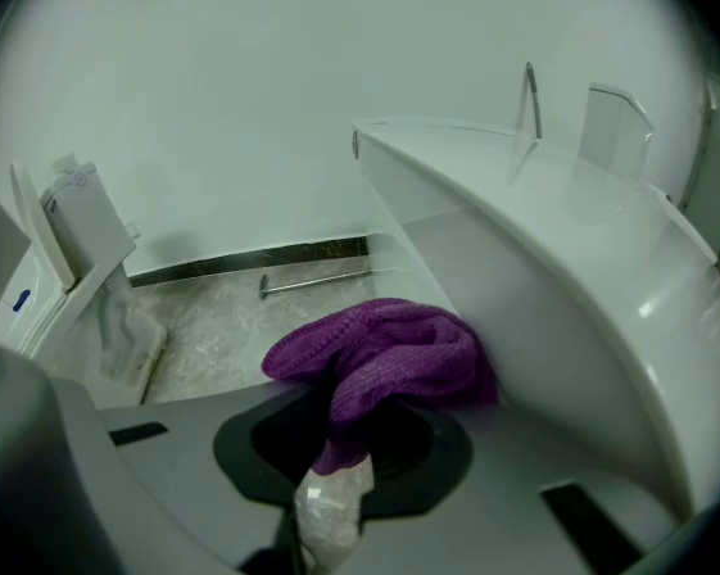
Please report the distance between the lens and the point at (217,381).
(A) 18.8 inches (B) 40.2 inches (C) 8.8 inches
A
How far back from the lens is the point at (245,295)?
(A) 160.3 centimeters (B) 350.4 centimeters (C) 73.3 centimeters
C
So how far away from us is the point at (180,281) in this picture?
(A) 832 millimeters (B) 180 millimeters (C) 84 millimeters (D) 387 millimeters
A
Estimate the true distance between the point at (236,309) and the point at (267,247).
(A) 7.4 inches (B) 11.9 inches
B
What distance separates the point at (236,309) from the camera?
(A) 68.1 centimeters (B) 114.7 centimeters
A
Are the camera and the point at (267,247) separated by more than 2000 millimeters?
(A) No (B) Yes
A
